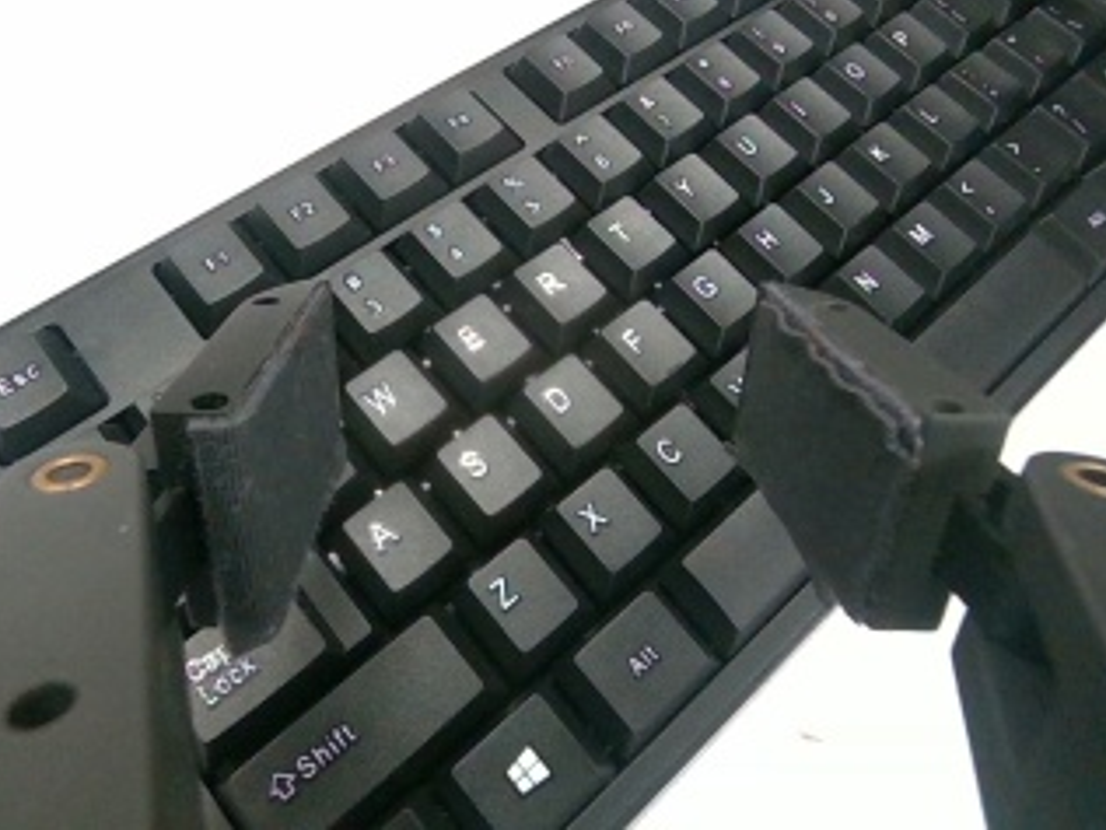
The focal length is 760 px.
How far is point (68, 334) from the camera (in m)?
0.131
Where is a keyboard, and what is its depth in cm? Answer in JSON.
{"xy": [848, 208], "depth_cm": 15.4}
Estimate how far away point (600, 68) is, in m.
0.163
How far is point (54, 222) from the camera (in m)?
0.158
